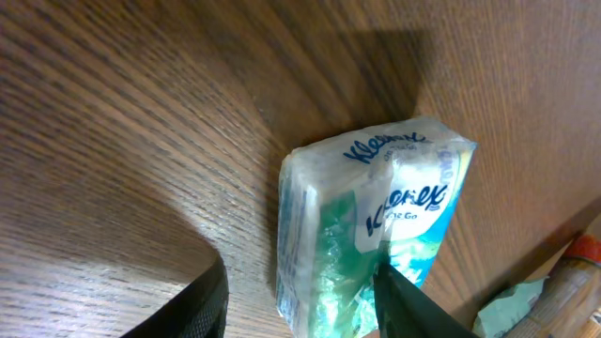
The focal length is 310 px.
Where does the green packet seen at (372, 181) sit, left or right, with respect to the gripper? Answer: right
